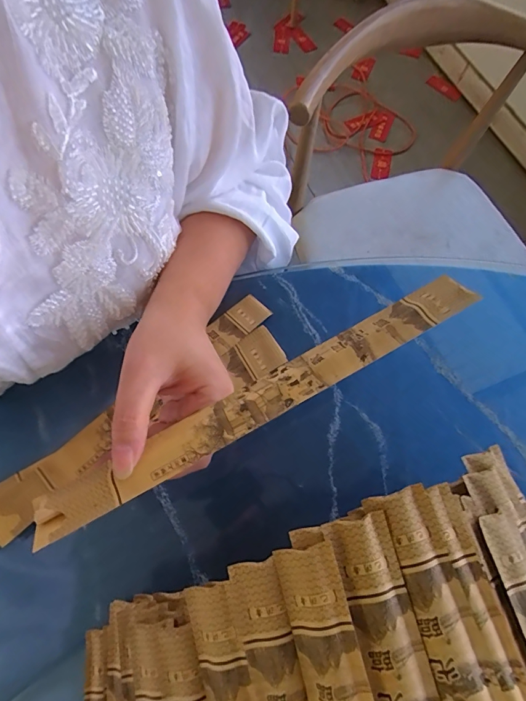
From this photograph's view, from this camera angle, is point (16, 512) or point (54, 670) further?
point (54, 670)

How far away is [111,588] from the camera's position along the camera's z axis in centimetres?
50.9

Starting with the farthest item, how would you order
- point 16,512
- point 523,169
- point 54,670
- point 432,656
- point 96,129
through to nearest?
point 523,169, point 54,670, point 16,512, point 96,129, point 432,656

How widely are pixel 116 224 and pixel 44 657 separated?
51.7 cm

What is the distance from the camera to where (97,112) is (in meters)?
0.195

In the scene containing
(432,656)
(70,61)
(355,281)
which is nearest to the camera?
(432,656)

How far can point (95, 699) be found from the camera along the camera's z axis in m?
0.211

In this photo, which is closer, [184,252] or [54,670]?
[184,252]

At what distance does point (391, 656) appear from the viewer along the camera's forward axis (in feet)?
0.490

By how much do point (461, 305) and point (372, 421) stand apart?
137 millimetres

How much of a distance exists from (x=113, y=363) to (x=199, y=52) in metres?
0.234

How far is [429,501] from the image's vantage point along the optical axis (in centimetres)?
17.1

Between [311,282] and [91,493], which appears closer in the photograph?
[91,493]

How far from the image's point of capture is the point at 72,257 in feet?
0.756

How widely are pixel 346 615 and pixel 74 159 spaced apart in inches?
9.70

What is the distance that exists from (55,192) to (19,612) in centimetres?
47.5

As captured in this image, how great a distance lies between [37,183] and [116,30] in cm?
8.3

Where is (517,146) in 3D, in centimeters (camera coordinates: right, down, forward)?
(110.4, -88.7, 164.0)

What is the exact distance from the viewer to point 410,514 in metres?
0.167

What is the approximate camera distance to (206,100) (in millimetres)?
253

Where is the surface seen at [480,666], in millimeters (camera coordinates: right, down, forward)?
(86, 124, 149)

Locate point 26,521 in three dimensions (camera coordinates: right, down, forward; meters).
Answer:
(-0.167, 0.120, 0.266)

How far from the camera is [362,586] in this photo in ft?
0.519
